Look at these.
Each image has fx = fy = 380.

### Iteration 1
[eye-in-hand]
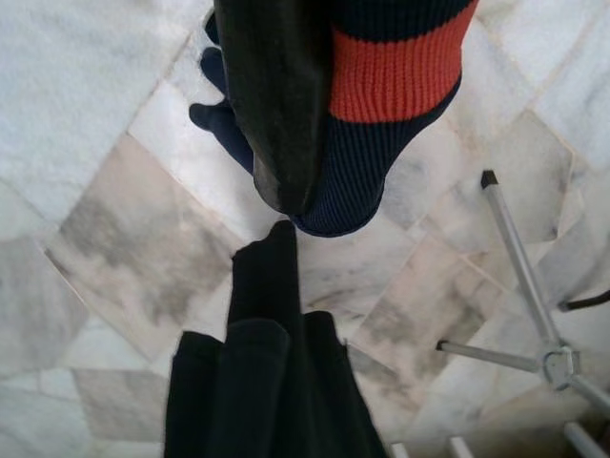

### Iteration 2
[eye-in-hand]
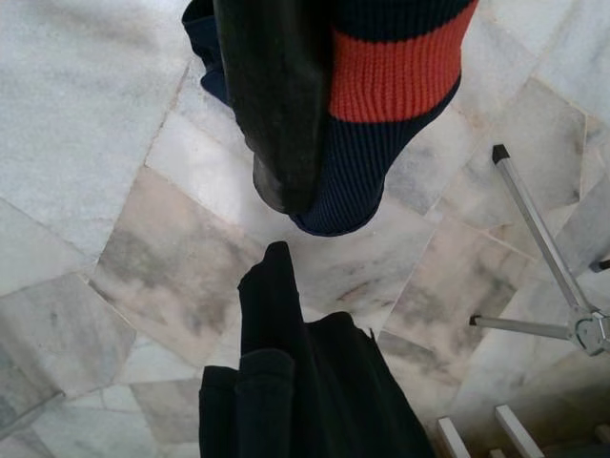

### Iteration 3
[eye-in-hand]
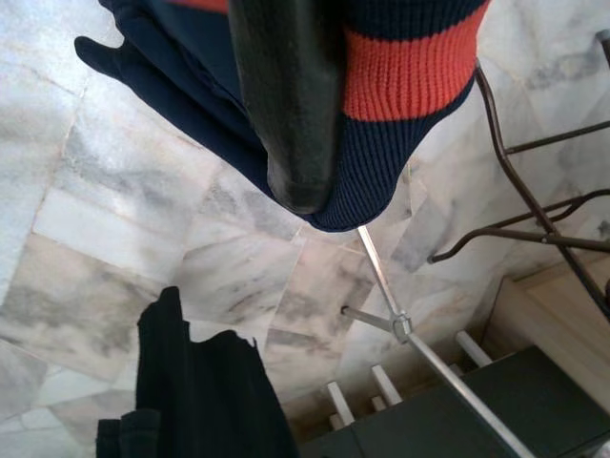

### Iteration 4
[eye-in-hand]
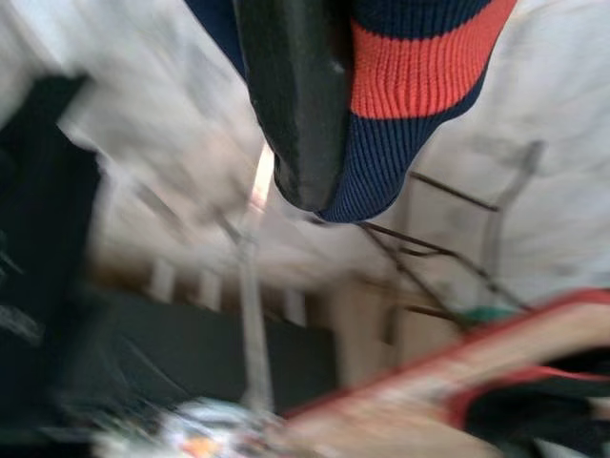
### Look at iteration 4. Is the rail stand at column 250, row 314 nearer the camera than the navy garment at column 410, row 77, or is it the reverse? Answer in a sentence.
The navy garment is the nearer one.

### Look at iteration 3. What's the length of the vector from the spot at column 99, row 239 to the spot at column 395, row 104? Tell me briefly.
Around 86.4cm.

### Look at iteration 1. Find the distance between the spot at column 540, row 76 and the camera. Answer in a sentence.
I'd say 68.4cm.

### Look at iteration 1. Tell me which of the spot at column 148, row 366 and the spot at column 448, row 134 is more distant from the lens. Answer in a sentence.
The spot at column 148, row 366 is deeper.

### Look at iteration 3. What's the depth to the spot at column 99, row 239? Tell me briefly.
Approximately 80.0cm.

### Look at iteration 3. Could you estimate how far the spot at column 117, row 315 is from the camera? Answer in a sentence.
Its depth is about 91.1cm.

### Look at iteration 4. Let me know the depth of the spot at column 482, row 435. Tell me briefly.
Estimated at 61.1cm.

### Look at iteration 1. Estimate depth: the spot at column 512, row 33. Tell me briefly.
64.8cm.

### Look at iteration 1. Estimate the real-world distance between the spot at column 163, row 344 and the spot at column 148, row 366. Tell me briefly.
Close to 7.5cm.

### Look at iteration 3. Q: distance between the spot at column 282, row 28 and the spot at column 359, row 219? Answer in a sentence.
My estimate is 4.7cm.

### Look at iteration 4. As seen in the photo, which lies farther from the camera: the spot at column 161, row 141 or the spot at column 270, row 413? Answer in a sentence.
The spot at column 161, row 141 is deeper.

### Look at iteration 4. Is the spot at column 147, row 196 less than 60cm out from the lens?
No

